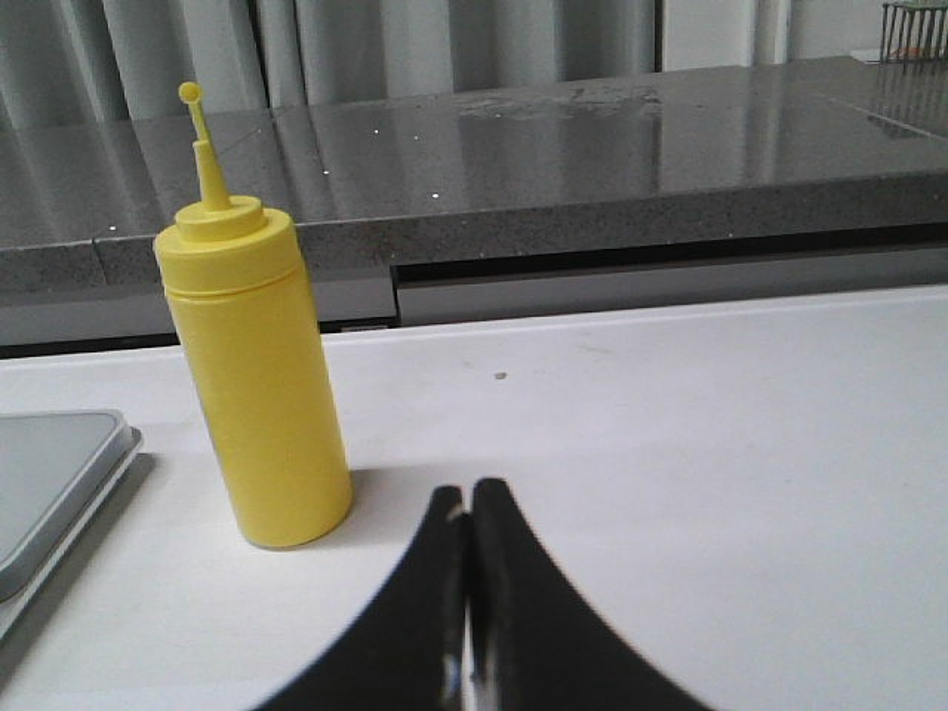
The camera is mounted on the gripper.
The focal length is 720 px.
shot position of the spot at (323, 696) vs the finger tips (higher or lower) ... lower
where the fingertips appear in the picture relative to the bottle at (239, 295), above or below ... below
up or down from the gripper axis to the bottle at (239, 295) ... down
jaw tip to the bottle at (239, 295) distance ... 22 cm
